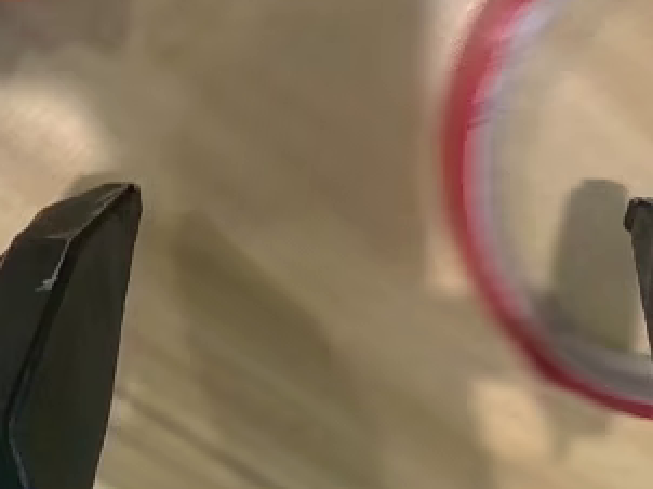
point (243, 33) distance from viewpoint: 0.135 meters
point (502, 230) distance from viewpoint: 0.148 meters
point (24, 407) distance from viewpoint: 0.081 meters
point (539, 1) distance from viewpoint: 0.136 meters
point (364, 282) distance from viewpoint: 0.150 meters
